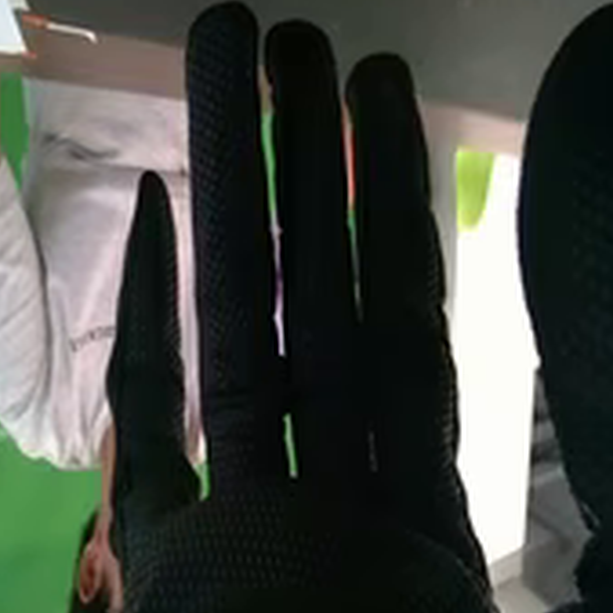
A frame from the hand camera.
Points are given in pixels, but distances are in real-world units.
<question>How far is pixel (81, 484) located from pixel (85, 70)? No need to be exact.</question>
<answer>1.12m</answer>
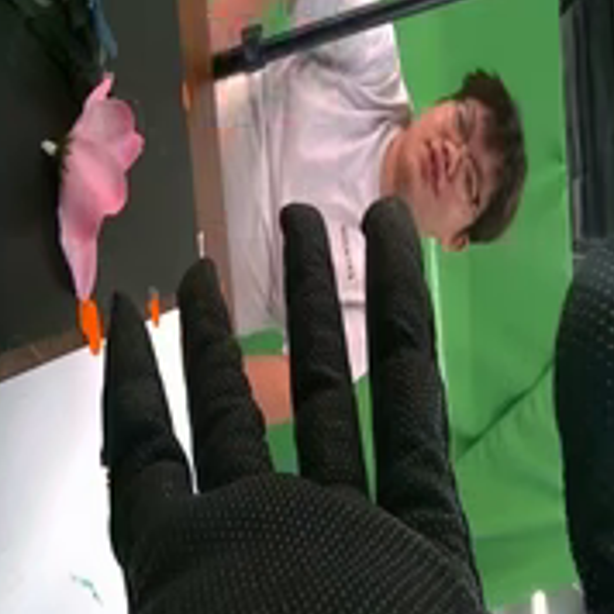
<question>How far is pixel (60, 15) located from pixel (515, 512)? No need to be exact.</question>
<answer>1.59m</answer>
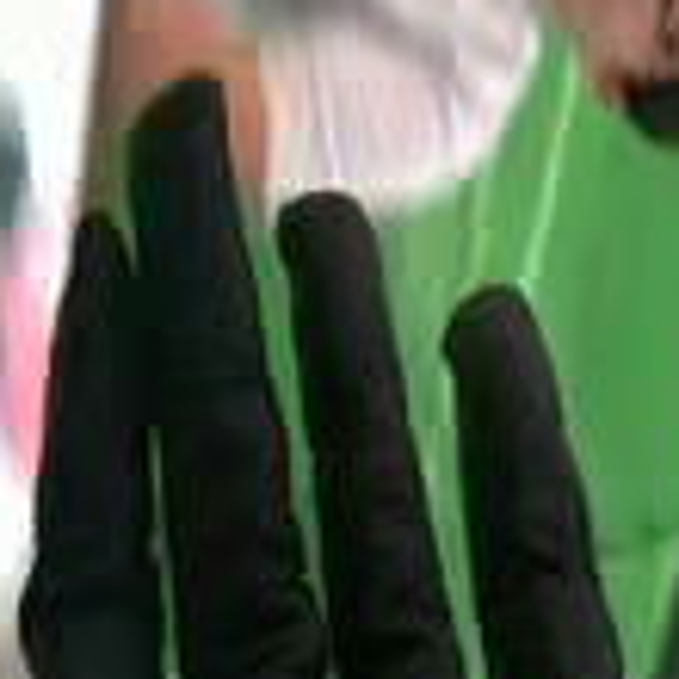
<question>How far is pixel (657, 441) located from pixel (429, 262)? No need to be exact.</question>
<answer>0.53m</answer>
